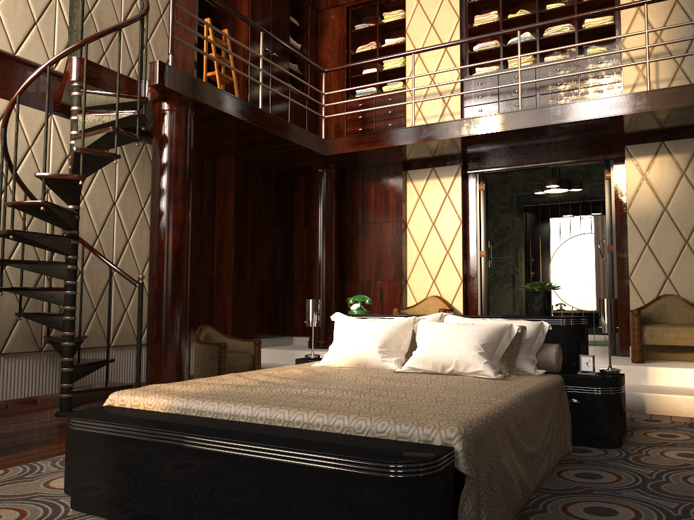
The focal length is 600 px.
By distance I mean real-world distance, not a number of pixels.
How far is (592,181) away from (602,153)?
149 centimetres

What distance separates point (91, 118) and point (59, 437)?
205 centimetres

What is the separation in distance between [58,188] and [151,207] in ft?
2.40

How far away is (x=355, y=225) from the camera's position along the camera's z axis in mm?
6484

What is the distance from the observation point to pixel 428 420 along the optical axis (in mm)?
1774

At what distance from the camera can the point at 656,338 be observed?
4692 mm

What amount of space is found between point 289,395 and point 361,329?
1.01 meters

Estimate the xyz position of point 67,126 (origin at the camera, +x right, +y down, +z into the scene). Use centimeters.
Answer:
(-214, -103, 461)

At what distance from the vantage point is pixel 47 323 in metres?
3.98

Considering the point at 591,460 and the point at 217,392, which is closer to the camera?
the point at 217,392

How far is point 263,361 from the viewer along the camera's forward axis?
20.1 feet

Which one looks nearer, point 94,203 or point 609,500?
point 609,500

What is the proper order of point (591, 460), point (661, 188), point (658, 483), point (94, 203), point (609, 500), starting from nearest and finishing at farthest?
point (609, 500) < point (658, 483) < point (591, 460) < point (94, 203) < point (661, 188)

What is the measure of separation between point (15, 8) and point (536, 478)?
4504 millimetres

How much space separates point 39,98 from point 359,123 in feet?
10.8

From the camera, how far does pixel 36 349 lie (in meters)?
4.32

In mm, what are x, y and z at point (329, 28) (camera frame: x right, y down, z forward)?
(-209, -2690, 6985)

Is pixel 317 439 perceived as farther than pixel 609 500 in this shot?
No

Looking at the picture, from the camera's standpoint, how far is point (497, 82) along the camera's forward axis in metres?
5.98

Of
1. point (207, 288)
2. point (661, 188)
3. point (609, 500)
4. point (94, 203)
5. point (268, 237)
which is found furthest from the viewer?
point (268, 237)

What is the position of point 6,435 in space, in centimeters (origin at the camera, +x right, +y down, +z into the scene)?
(-188, 96, 331)

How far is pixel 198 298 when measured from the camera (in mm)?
5797

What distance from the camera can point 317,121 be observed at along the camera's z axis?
6.97 metres
